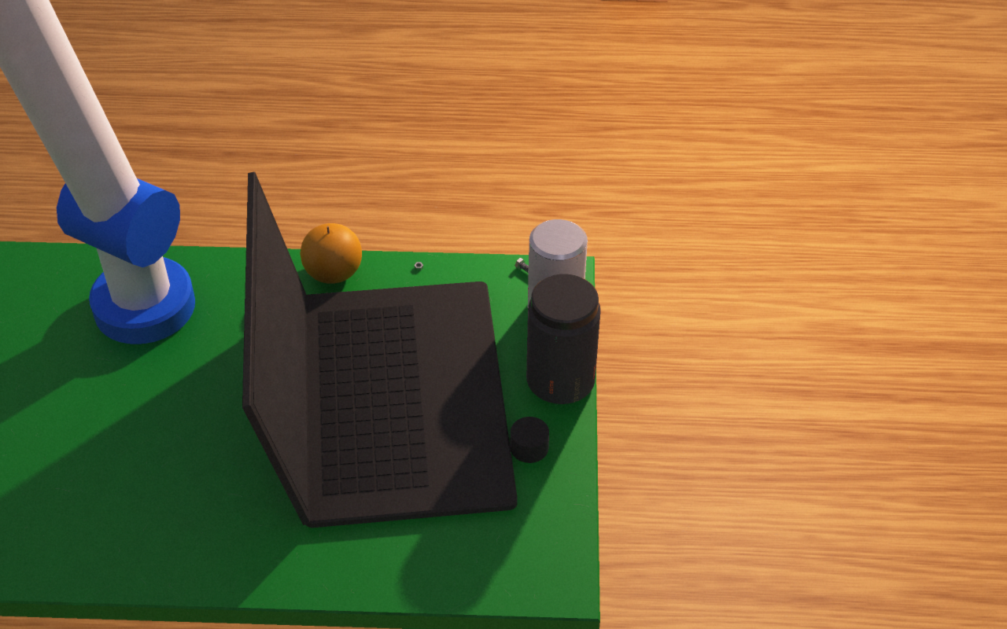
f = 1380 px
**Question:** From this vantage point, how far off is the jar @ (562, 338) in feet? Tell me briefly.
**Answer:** 4.8 ft from the camera.

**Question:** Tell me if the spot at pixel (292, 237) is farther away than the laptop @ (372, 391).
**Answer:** Yep

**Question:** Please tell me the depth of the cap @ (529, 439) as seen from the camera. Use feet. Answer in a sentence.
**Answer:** The cap @ (529, 439) sits about 4.9 ft away.

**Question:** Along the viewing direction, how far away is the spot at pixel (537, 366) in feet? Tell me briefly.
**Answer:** Roughly 5.0 ft from the viewpoint.

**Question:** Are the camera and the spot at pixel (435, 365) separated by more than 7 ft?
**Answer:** Nope

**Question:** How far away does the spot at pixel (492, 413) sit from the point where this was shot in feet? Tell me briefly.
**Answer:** 5.0 ft.

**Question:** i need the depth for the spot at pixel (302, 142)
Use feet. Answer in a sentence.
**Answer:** That's 9.9 ft.

